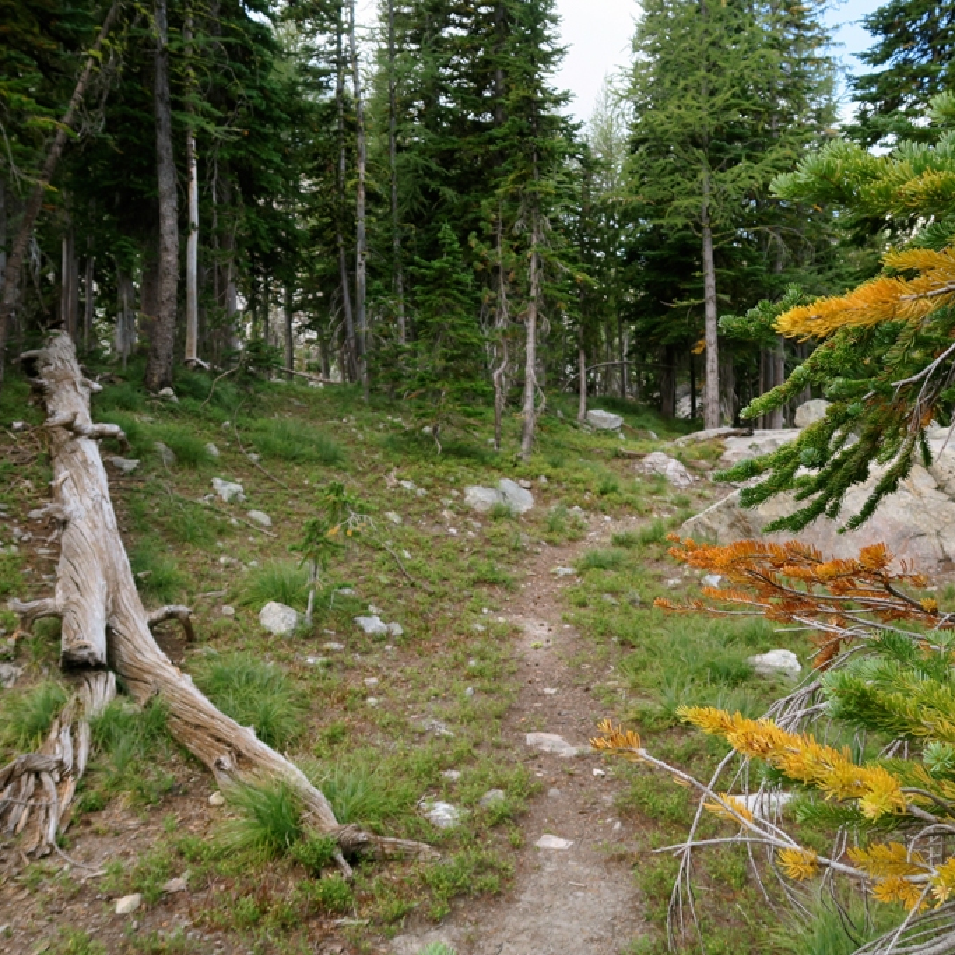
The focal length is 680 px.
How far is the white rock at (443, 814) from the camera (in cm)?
494.5
